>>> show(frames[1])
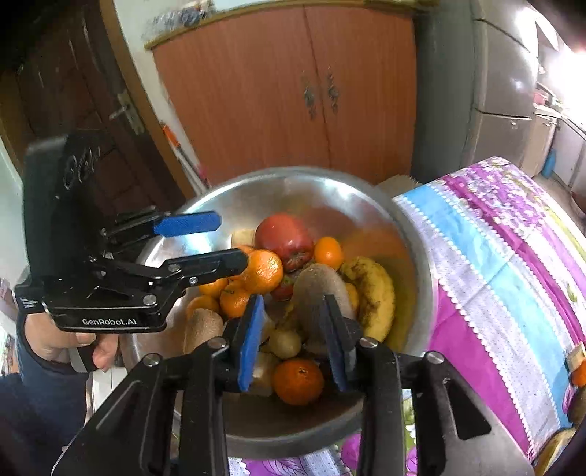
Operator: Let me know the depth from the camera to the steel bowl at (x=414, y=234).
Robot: I'd say 6.6 inches.
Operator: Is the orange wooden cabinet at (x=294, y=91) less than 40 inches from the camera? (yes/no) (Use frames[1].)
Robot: yes
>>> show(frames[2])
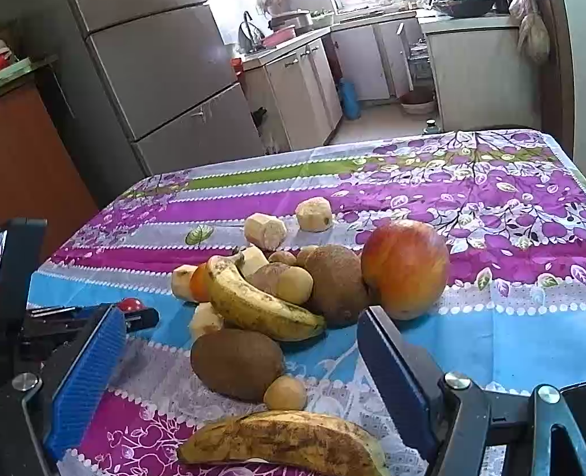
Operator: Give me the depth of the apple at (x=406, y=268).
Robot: I'd estimate 8.3 inches.
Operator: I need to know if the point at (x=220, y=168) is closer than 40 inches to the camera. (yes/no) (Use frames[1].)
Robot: yes
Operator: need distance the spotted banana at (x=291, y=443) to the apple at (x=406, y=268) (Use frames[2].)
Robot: 4.8 inches
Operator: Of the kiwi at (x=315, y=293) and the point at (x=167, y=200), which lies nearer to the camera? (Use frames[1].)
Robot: That would be the kiwi at (x=315, y=293).
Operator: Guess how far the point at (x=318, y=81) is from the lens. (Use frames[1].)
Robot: Somewhere near 20.8 inches.
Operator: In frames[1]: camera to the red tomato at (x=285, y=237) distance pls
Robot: I'd estimate 8.9 inches.
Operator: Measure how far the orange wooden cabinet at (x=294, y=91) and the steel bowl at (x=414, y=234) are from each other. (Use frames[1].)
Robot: It comes to 22.5 inches.
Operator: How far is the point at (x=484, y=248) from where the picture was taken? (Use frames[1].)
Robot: It's 8.7 inches away.
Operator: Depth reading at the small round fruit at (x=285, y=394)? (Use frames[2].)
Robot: It's about 7.5 inches away.
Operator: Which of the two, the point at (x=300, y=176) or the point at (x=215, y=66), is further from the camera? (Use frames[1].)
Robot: The more distant is the point at (x=215, y=66).
